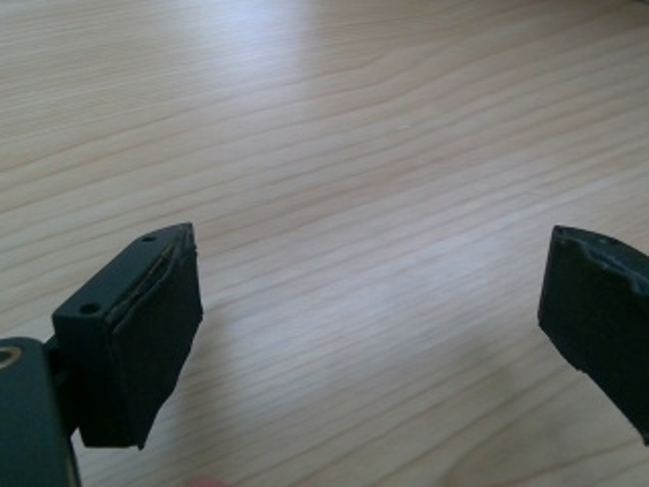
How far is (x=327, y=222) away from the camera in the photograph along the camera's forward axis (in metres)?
0.126

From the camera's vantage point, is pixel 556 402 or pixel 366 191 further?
pixel 366 191

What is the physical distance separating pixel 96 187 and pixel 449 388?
11.1cm

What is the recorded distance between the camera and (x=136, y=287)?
6.8cm

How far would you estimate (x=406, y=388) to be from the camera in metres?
0.105

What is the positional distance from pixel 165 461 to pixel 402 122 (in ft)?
0.387

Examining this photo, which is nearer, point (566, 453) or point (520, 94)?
point (566, 453)

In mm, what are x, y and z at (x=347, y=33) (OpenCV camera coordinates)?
(9, -80, 166)

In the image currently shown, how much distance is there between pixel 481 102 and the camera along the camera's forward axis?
0.152 metres

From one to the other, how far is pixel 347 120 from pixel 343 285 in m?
0.059

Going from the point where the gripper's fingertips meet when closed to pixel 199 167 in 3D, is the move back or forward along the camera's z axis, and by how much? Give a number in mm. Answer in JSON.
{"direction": "forward", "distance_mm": 19}

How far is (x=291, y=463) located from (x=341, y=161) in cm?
8.5

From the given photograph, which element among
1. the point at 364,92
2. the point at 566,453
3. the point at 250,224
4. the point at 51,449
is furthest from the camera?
the point at 364,92

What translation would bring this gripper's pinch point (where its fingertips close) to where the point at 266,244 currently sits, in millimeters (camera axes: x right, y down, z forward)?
(-26, -7, 8)

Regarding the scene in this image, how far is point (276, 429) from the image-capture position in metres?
0.099

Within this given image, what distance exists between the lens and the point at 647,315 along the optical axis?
0.218ft

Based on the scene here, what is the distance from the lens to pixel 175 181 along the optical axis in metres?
0.130

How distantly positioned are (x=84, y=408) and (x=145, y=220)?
69mm

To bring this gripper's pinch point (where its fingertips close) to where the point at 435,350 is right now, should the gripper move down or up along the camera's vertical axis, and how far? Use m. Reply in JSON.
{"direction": "down", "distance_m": 0.019}

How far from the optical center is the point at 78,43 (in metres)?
0.156

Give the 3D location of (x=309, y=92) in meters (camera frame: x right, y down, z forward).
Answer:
(-0.005, -0.052, 0.151)

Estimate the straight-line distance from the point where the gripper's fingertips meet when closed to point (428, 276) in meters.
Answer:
0.019

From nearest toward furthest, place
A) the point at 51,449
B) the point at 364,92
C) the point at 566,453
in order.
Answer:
1. the point at 51,449
2. the point at 566,453
3. the point at 364,92

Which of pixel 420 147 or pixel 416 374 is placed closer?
pixel 416 374

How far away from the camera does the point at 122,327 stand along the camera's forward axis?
62 millimetres

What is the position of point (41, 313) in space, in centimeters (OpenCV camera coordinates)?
(-7.0, 1.7, 10.9)

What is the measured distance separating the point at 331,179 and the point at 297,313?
4.4 centimetres
